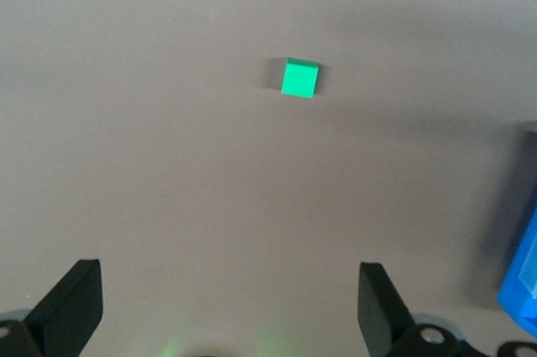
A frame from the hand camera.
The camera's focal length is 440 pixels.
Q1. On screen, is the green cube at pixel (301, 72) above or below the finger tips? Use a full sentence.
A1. The green cube at pixel (301, 72) appears above the finger tips in the 2D image.

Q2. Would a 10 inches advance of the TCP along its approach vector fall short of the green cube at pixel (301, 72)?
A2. Yes

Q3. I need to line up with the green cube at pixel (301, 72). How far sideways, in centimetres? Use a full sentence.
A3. The horizontal offset in the image from the tool tip to the green cube at pixel (301, 72) is 5.7 centimetres to the right.

